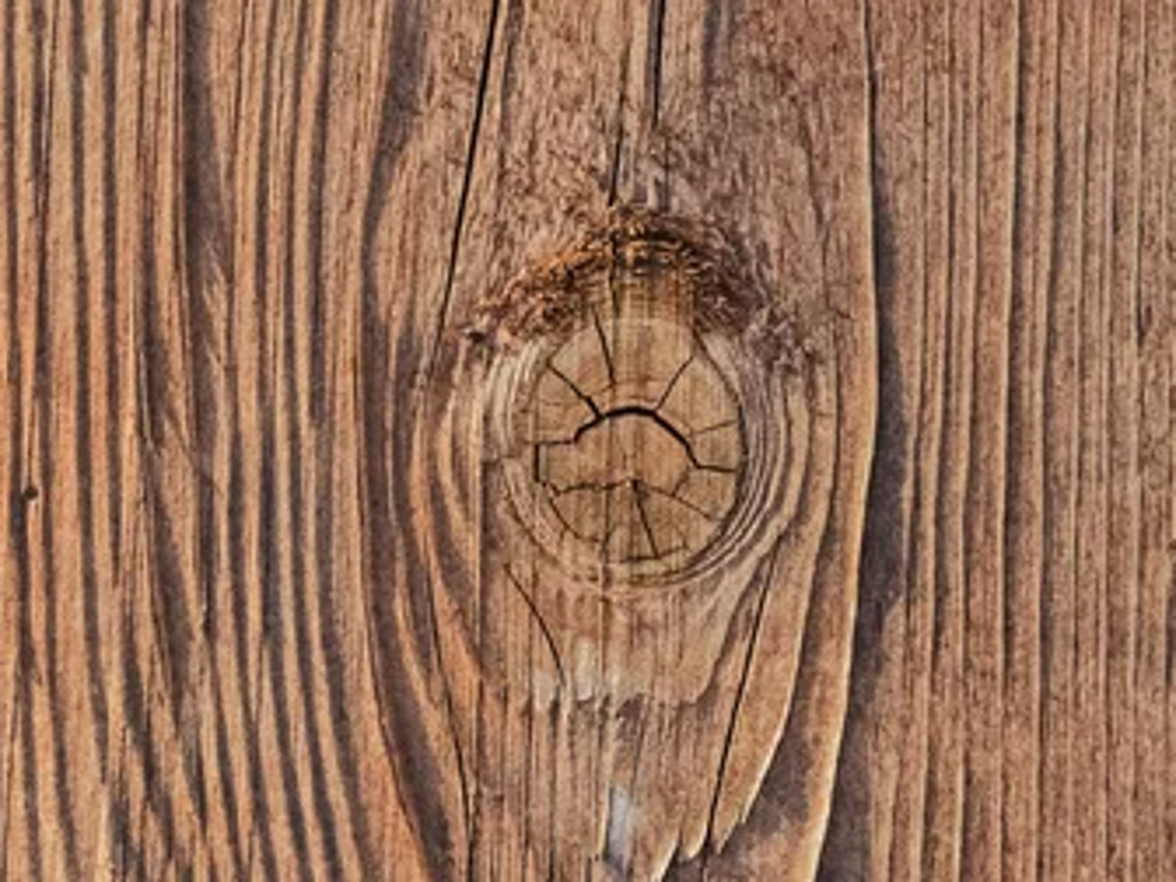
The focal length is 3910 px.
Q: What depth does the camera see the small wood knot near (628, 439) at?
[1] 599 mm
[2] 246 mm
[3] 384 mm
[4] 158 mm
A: 3
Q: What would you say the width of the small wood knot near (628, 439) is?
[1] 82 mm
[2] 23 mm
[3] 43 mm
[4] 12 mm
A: 2
